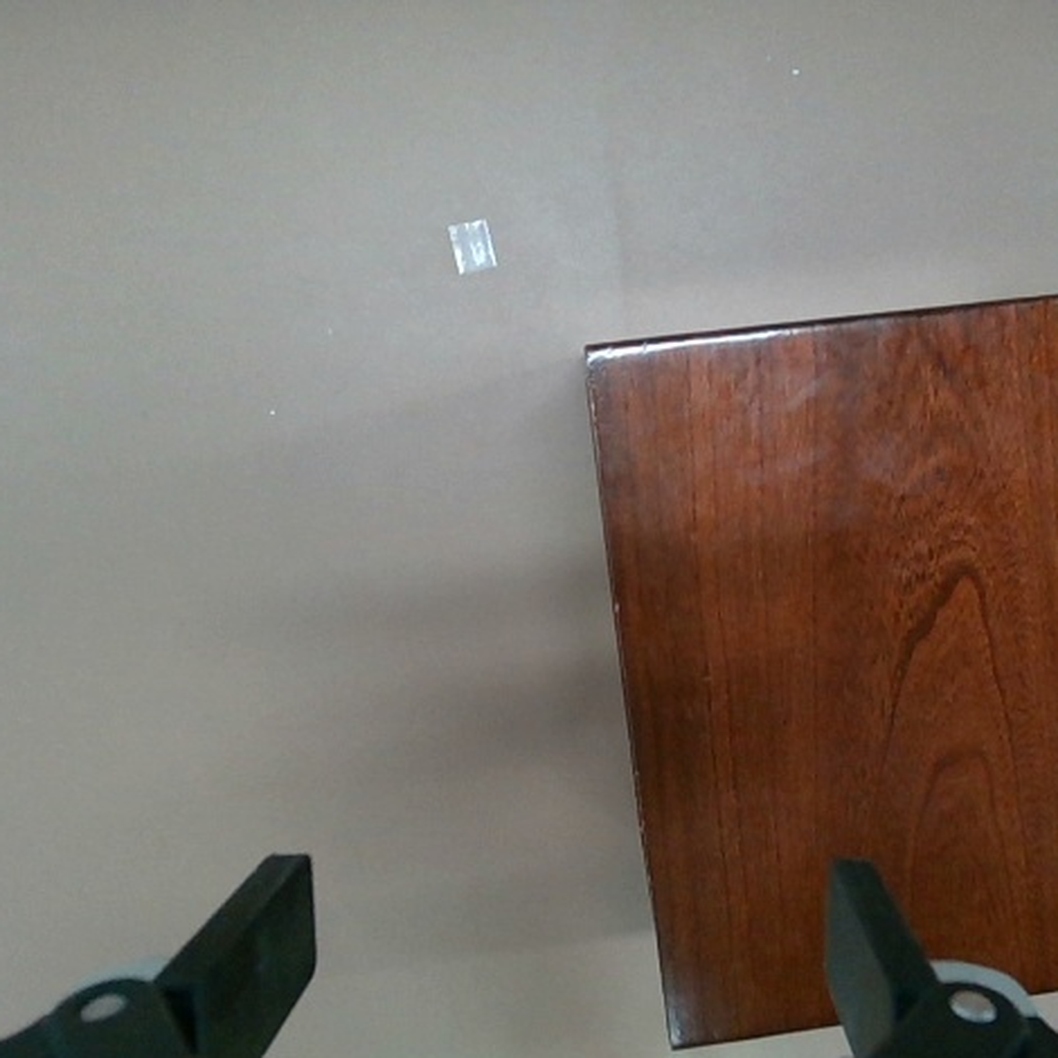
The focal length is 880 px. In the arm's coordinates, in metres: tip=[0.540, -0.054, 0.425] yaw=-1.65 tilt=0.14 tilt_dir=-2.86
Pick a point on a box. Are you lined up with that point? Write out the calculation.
Box: at (892, 653)
Spot straight below the gripper: (580, 504)
Gap right in the image ≈ 0.142 m
Gap up in the image ≈ -0.039 m
Image right, in the arm's axes = (cos(yaw), sin(yaw)) = (cos(-1.65), sin(-1.65)) = (-0.079, -0.997)
Image up, in the arm's axes = (-sin(yaw), cos(yaw)) = (0.997, -0.079)
Move = gap right × image right + gap up × image up = 0.142 × (-0.079, -0.997) + (-0.039) × (0.997, -0.079) = (-0.050, -0.138) m
New position = tip + move = (0.540, -0.054) + (-0.050, -0.138) = (0.490, -0.192) m
Length of the move = √((-0.050)² + (-0.138)²) = 0.147 m
Lined up (within 0.02 m)? 0.147 ≥ 0.02, so no
